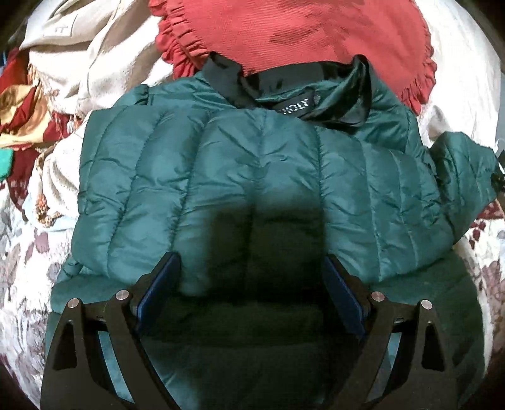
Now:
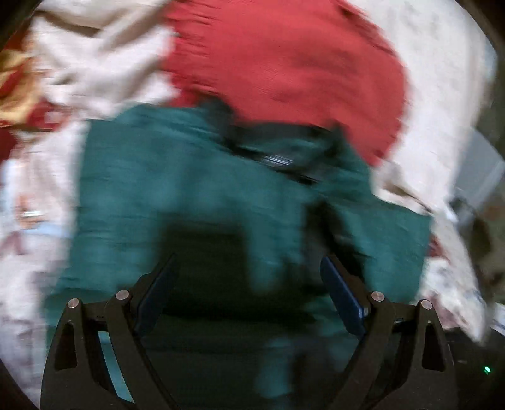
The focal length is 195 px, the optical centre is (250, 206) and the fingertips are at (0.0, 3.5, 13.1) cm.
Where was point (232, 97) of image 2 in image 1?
[225, 52]
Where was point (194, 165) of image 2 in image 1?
[195, 127]
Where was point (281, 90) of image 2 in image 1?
[279, 32]
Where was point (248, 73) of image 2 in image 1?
[235, 24]
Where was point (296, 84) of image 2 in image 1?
[293, 22]
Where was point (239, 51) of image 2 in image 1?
[218, 7]
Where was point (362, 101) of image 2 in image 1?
[375, 31]
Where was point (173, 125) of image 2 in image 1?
[174, 96]
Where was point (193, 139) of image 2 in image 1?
[196, 104]
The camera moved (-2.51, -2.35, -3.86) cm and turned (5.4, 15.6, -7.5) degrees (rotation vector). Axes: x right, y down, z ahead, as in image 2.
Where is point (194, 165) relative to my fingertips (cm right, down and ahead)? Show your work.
Same point in image 1: (195, 127)
Lens distortion: small
Corrected for the turn = (195, 127) rotated by (-5.4, -15.6, 7.5) degrees = (146, 129)
Parallax in x = 146 - 194 = -48 px
Pixels from centre = 146 - 250 = -104 px
Depth = (focal length · move right - pixels from centre · move ahead) / parallax = (195 · (-2.51) - (-104) · (-3.86)) / (-48) = (-489.45 - 401.44) / (-48) = -890.89 / (-48) = 18.6 cm
Right of the camera ≈ -5.6 cm
Down from the camera ≈ -4.1 cm
Offset = (right, down, depth) - fingertips = (-5.6, -4.1, 18.6) - (0.0, 3.5, 13.1) = (-5.6, -7.6, 5.5) cm
Would the fingertips close on that exact spot? no
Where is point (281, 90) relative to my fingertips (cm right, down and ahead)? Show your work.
Same point in image 1: (279, 32)
Lens distortion: too large to triangulate
Depth by eye ≈ 19.2 cm
Right of the camera ≈ 3.5 cm
Down from the camera ≈ -13.2 cm
Offset = (right, down, depth) - fingertips = (3.5, -13.2, 19.2) - (0.0, 3.5, 13.1) = (3.5, -16.7, 6.1) cm
Would the fingertips close on that exact spot? no
